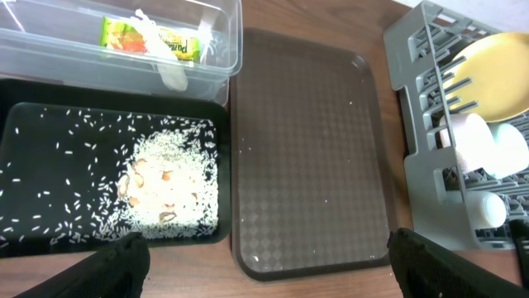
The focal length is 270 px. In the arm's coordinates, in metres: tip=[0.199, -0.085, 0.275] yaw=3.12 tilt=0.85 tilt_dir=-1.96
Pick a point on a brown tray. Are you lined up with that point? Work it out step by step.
Brown tray: at (315, 218)
Where the gripper would land if lowered straight down: (179, 239)
Error right in the picture ~ 0.200 m
Error up in the picture ~ 0.031 m
Picture right, in the arm's axes = (cos(yaw), sin(yaw)) = (cos(3.12), sin(3.12)) = (-1.000, 0.022)
Picture up, in the arm's axes = (-sin(yaw), cos(yaw)) = (-0.022, -1.000)
Move = error right * picture right + error up * picture up = 0.200 * (-1.000, 0.022) + 0.031 * (-0.022, -1.000) = (-0.201, -0.027) m
New position = tip + move = (0.199, -0.085) + (-0.201, -0.027) = (-0.002, -0.112) m
Distance to move = sqrt((-0.201)**2 + (-0.027)**2) = 0.203 m
Lined up (within 0.02 m)? 0.203 >= 0.02, so no
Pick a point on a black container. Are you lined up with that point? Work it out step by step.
Black container: at (19, 91)
Where the gripper would land if lowered straight down: (179, 239)
Error right in the picture ~ -0.197 m
Error up in the picture ~ 0.158 m
Picture right, in the arm's axes = (cos(yaw), sin(yaw)) = (cos(3.12), sin(3.12)) = (-1.000, 0.022)
Picture up, in the arm's axes = (-sin(yaw), cos(yaw)) = (-0.022, -1.000)
Move = error right * picture right + error up * picture up = -0.197 * (-1.000, 0.022) + 0.158 * (-0.022, -1.000) = (0.194, -0.162) m
New position = tip + move = (0.199, -0.085) + (0.194, -0.162) = (0.393, -0.247) m
Distance to move = sqrt(0.194**2 + (-0.162)**2) = 0.253 m
Lined up (within 0.02 m)? 0.253 >= 0.02, so no
